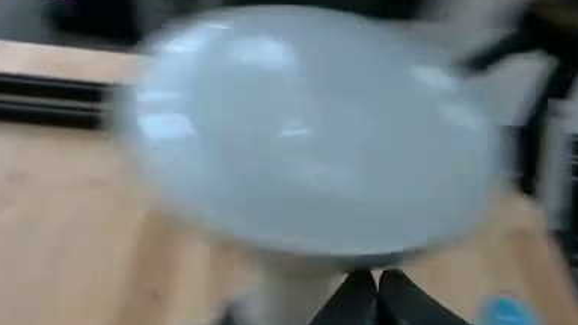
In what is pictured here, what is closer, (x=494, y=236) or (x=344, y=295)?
(x=344, y=295)

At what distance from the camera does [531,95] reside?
1.857 feet

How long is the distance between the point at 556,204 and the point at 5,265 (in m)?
0.572

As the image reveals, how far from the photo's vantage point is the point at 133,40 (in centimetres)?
231.3

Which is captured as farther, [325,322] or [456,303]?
[456,303]

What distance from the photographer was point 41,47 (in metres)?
0.730

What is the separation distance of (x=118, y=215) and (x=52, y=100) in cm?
20.8

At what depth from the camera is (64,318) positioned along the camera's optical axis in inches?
16.29

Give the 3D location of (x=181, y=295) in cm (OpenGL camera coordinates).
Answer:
(-9.5, -11.9, -43.8)

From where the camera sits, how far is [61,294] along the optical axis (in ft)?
1.416

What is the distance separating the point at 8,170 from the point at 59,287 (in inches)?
6.94

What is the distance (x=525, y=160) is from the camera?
0.595 metres

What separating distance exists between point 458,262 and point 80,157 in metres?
0.429

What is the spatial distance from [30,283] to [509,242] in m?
0.478

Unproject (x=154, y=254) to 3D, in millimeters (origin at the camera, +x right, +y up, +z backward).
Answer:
(-127, -88, -472)

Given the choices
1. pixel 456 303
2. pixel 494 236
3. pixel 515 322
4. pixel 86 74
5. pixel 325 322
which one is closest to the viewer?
pixel 325 322

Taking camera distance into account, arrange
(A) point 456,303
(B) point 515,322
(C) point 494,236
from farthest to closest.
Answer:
(C) point 494,236, (A) point 456,303, (B) point 515,322

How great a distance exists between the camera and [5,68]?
676 millimetres

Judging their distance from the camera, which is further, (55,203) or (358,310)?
(55,203)

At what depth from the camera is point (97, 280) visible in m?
0.445

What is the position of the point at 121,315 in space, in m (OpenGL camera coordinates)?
(-0.142, -0.130, -0.419)

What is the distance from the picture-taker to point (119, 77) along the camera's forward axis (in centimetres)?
68.9

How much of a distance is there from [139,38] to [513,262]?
211.7 centimetres
